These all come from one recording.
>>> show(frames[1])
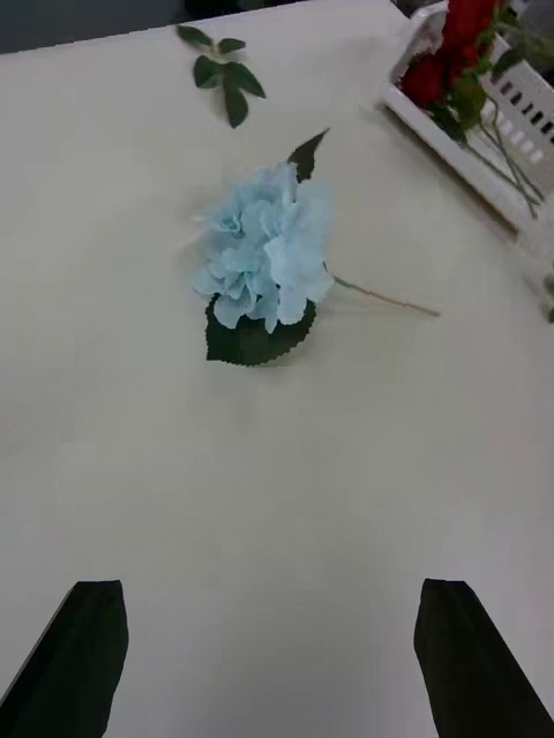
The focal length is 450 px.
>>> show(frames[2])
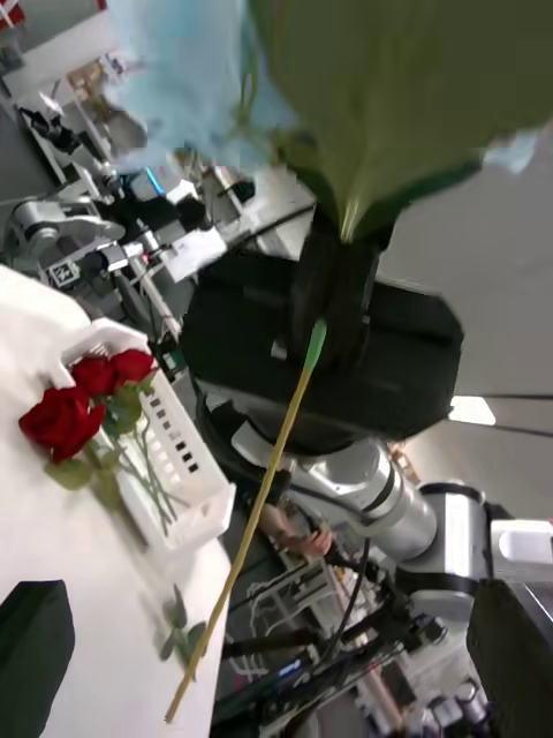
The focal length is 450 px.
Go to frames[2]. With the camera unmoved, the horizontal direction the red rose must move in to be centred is right.
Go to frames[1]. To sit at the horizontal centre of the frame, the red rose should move left.
